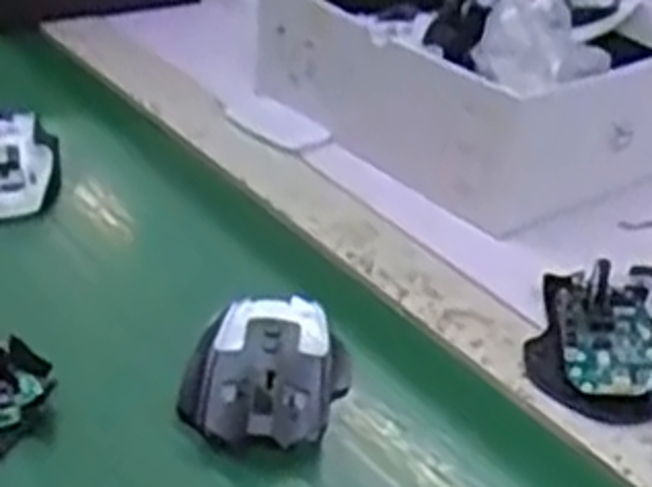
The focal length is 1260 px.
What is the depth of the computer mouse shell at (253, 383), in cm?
59.2
